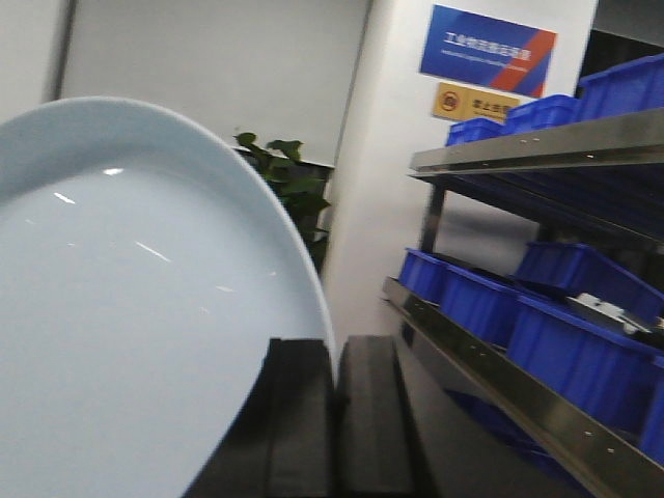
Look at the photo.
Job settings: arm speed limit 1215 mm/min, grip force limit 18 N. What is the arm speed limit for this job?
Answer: The arm speed limit is 1215 mm/min.
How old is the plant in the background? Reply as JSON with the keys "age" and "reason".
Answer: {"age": null, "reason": "The plant's age can't be told from a photo."}
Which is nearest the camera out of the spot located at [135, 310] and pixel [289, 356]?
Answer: Pixel [289, 356]
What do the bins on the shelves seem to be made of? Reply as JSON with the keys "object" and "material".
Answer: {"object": "bins on the shelves", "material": "plastic"}
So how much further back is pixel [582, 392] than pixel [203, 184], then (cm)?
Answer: Around 84.0 centimetres
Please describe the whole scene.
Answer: A large, smooth, pale object with a curved edge fills much of the left side, very close to the camera. On the right, metal shelves hold blue bins, with signs on the white wall above them. A leafy green plant stands in the background, and dark shapes that may be part of the gripper are at the bottom.
